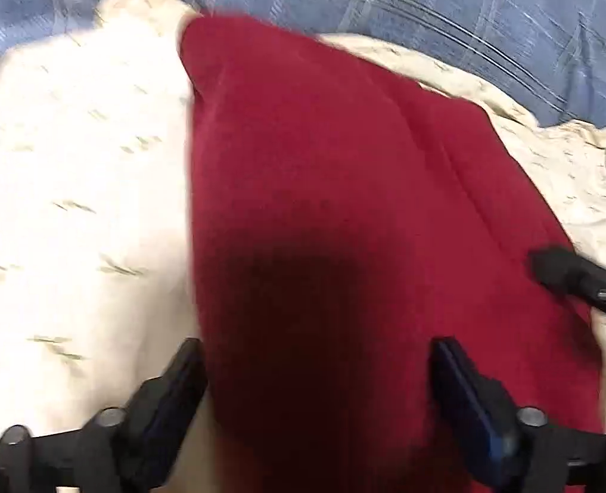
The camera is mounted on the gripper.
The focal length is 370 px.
Operator: How far is the surface at [432, 315] from me, looking through this camera?
Robot: about 11.5 cm
Operator: In terms of depth, which comes first from the camera: the surface at [180, 477] or the surface at [583, 155]?
Robot: the surface at [180, 477]
Operator: How far is the surface at [558, 242] from me, looking through this camera?
Robot: about 15.4 cm
Operator: How much farther from the viewer is the surface at [496, 55] than the surface at [336, 487]?
Robot: about 27.1 cm
Operator: From the camera, how far is the surface at [379, 207]?
Robot: about 11.9 cm
Operator: Roughly how far is the surface at [336, 487] from the surface at [496, 55] in the actual scene?
Robot: about 46.2 cm
Operator: The surface at [558, 242] and the surface at [379, 207]: distance?
Robot: about 11.0 cm
